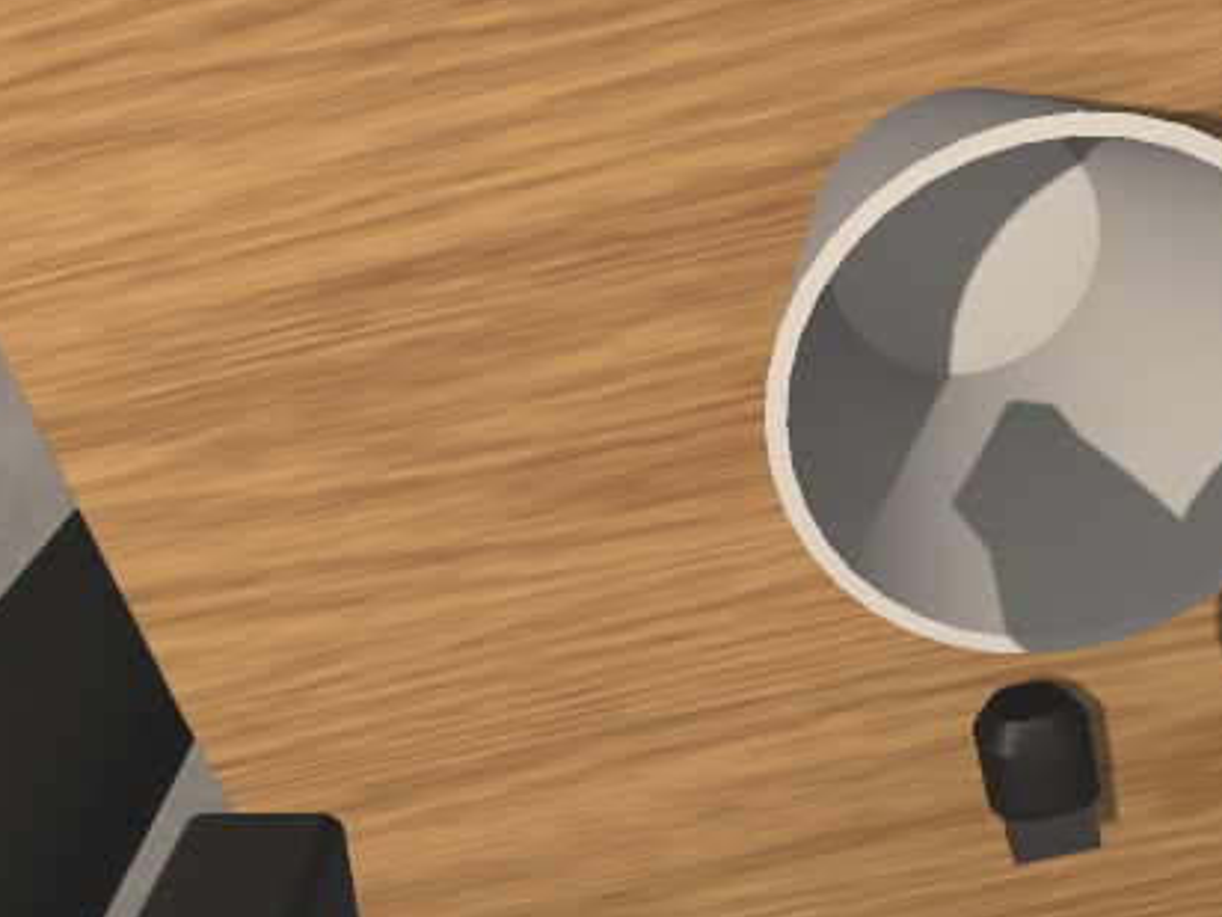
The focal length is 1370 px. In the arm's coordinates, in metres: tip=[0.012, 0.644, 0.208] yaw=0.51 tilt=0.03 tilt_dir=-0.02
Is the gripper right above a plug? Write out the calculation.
Plug: pixel (1039, 770)
Going straight down, the gripper lands at: (756, 148)
Error right in the image ~ 0.059 m
Error up in the image ~ -0.128 m
Image right, in the arm's axes = (cos(yaw), sin(yaw)) = (cos(0.51), sin(0.51)) = (0.873, 0.488)
Image up, in the arm's axes = (-sin(yaw), cos(yaw)) = (-0.488, 0.873)
Move = error right * image right + error up * image up = 0.059 * (0.873, 0.488) + (-0.128) * (-0.488, 0.873) = (0.114, -0.083) m
Target = tip + move = (0.012, 0.644) + (0.114, -0.083) = (0.126, 0.561) m
Length of the move = sqrt(0.114**2 + (-0.083)**2) = 0.141 m
Lined up (within 0.02 m)? 0.141 >= 0.02, so no
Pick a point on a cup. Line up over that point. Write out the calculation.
Cup: pixel (1051, 369)
Going straight down, the gripper lands at: (756, 148)
Error right in the image ~ 0.055 m
Error up in the image ~ -0.039 m
Image right, in the arm's axes = (cos(yaw), sin(yaw)) = (cos(0.51), sin(0.51)) = (0.873, 0.488)
Image up, in the arm's axes = (-sin(yaw), cos(yaw)) = (-0.488, 0.873)
Move = error right * image right + error up * image up = 0.055 * (0.873, 0.488) + (-0.039) * (-0.488, 0.873) = (0.067, -0.007) m
Target = tip + move = (0.012, 0.644) + (0.067, -0.007) = (0.079, 0.637) m
Length of the move = sqrt(0.067**2 + (-0.007)**2) = 0.067 m
Already lined up (within 0.02 m)? 0.067 >= 0.02, so no
